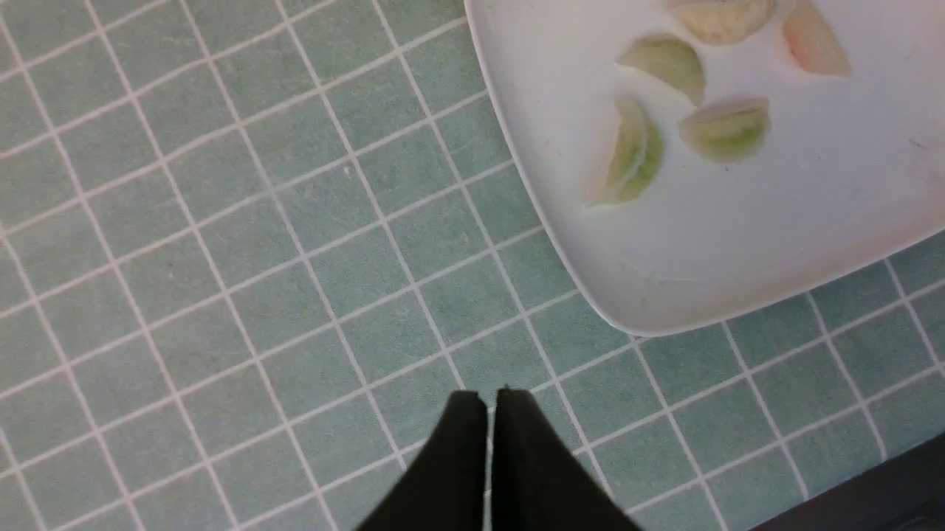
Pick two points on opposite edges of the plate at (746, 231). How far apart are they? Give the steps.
True size ≈ 15.0 cm
Edge pixels: (705, 46), (705, 324)
Apparent size = 324 − 46 = 278 px
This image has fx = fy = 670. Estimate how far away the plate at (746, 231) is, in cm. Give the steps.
Depth = focal length × true size ÷ apparent size = 670 × 15.0 ÷ 278 = 36.2 cm
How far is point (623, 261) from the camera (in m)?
0.357
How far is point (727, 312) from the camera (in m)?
0.350
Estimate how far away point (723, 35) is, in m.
0.357
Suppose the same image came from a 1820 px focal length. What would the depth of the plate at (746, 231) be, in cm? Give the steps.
Depth = focal length × true size ÷ apparent size = 1820 × 15.0 ÷ 278 = 98.2 cm
